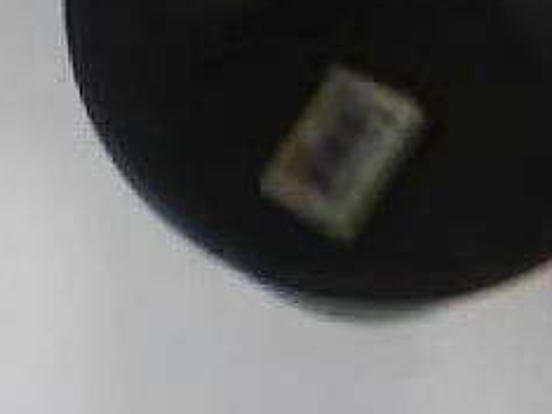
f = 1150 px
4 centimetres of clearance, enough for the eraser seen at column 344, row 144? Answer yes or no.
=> yes
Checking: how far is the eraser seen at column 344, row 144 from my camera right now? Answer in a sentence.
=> The estimated depth of the eraser seen at column 344, row 144 from the camera is 240 millimetres.
